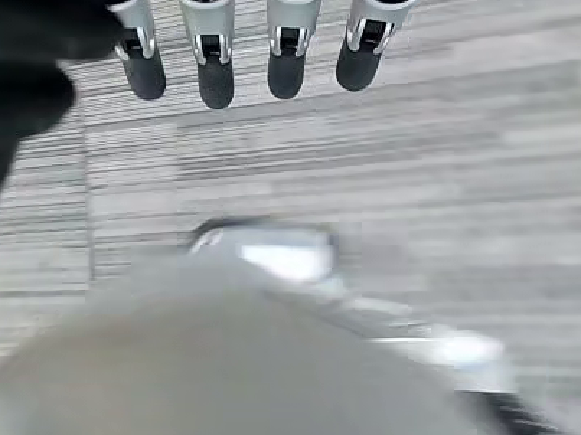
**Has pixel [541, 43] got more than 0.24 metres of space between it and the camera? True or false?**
true

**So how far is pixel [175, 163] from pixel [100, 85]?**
About 0.172 metres.

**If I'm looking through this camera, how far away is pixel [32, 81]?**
Somewhere near 0.058 metres.

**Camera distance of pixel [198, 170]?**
Looks like 0.642 metres.

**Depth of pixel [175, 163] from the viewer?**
Close to 0.644 metres.

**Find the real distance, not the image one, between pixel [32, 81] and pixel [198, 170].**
The distance is about 0.594 metres.

